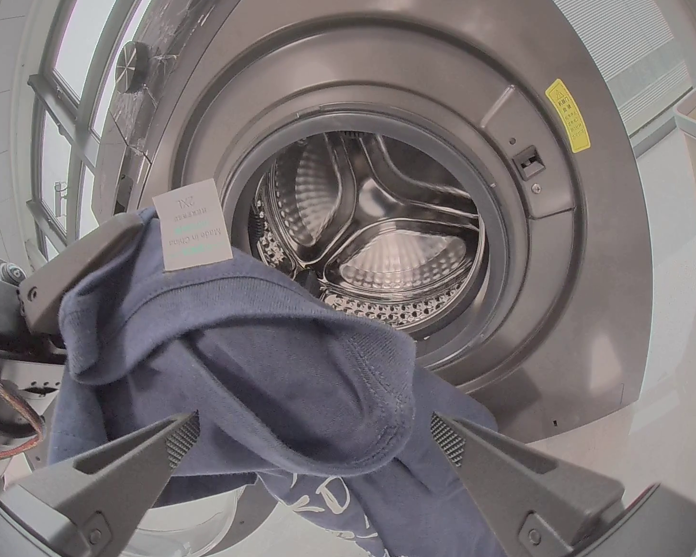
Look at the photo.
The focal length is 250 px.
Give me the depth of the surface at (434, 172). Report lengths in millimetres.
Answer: Somewhere near 449 millimetres.
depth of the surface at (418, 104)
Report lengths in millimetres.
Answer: That's 164 millimetres.
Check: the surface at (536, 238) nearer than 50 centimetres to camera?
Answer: Yes.
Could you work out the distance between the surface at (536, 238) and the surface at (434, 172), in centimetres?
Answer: About 30.5 centimetres apart.
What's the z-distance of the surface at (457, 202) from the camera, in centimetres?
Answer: Looks like 46.7 centimetres.
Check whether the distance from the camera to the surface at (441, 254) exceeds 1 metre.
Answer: No.
